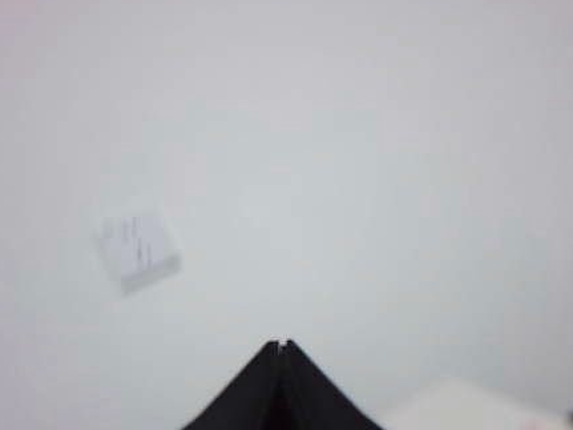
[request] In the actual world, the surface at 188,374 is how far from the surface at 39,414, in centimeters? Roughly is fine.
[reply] ~19 centimetres
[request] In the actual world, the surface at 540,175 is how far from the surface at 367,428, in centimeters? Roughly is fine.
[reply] ~95 centimetres
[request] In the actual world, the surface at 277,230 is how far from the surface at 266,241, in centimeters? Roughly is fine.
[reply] ~2 centimetres
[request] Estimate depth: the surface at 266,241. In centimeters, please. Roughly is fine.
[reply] The camera is 85 centimetres from the surface at 266,241.
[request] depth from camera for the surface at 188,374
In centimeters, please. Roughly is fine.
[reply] Its depth is about 81 centimetres.
